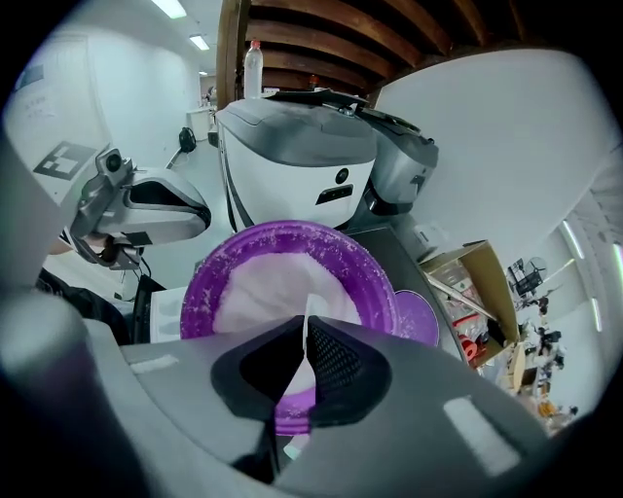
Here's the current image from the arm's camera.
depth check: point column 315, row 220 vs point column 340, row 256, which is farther point column 315, row 220
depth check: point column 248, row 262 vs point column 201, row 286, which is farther point column 248, row 262
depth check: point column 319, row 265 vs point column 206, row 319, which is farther point column 319, row 265
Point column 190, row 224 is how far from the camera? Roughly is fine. 4 inches
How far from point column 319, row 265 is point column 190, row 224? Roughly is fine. 6 inches
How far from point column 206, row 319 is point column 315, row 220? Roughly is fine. 17 inches
